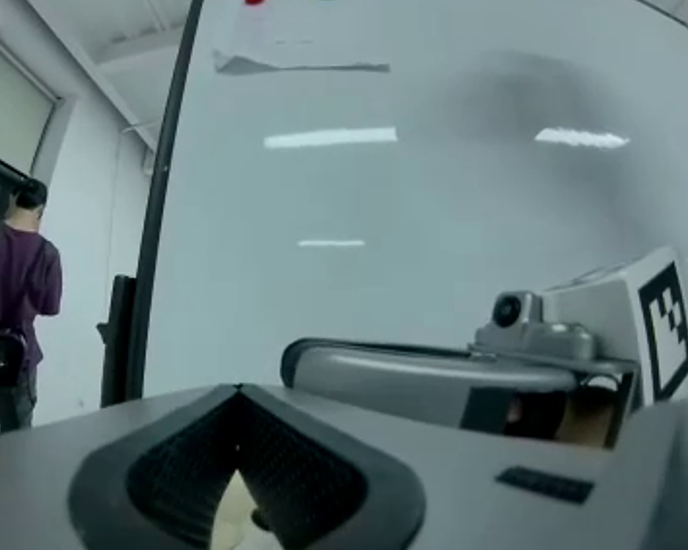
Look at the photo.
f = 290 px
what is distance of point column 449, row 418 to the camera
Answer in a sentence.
The distance from the camera to point column 449, row 418 is 10.0cm.
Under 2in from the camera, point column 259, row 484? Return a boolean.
False
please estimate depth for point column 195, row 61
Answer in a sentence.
Point column 195, row 61 has a depth from the camera of 28.2cm.
